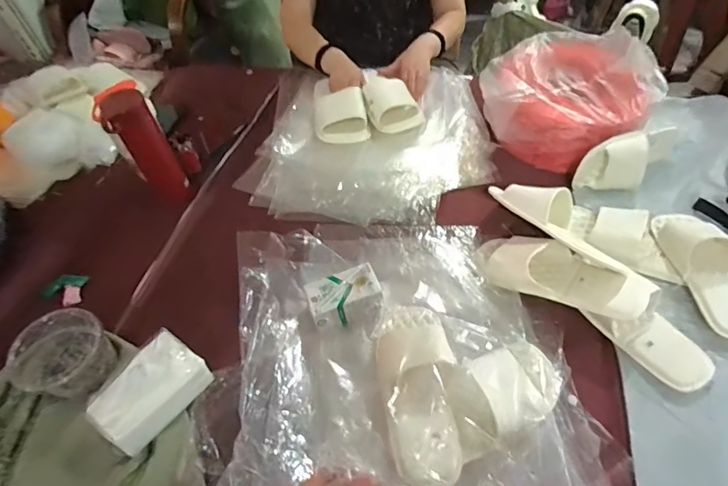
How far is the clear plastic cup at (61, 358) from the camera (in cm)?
60.9
